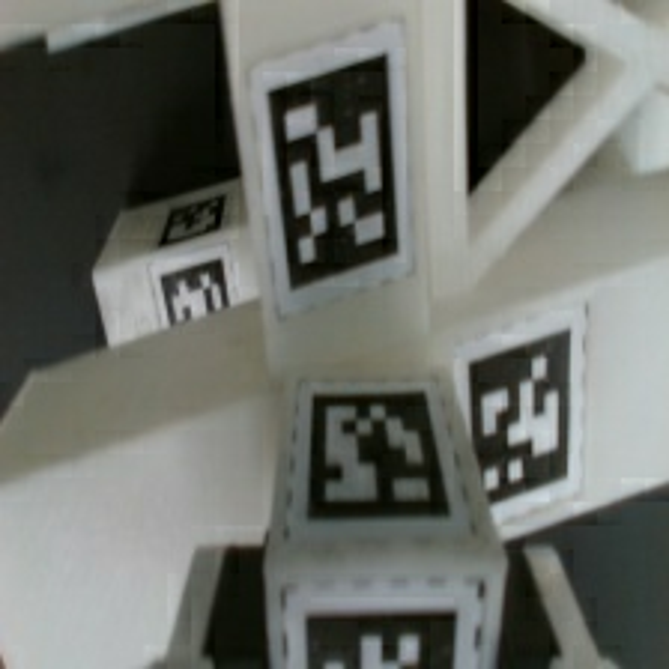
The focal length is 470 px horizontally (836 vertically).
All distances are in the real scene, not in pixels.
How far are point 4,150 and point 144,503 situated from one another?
0.406 feet

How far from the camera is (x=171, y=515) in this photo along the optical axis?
3.72 inches

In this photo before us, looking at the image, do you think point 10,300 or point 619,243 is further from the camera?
point 10,300

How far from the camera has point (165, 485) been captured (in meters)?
0.094

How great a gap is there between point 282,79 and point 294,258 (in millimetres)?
18

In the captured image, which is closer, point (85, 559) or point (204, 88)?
point (85, 559)

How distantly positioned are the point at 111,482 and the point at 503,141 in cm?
14.7

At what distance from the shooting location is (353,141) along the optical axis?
8.6cm

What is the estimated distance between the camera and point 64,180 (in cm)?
17.6

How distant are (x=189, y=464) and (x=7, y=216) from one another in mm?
134

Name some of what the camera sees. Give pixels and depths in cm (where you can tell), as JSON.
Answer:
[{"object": "held post", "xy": [380, 479]}, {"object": "long tagged post", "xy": [335, 165], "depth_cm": 8.6}]

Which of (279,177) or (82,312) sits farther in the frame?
(82,312)

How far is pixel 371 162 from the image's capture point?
0.283 ft

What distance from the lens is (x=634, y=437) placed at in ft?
0.352

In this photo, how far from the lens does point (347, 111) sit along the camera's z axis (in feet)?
0.277

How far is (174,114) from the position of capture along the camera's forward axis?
0.575ft

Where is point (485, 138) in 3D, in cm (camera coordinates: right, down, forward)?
(5.5, -4.0, 17.7)

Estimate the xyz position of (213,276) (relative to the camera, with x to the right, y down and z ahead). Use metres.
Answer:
(-0.044, -0.010, 0.164)
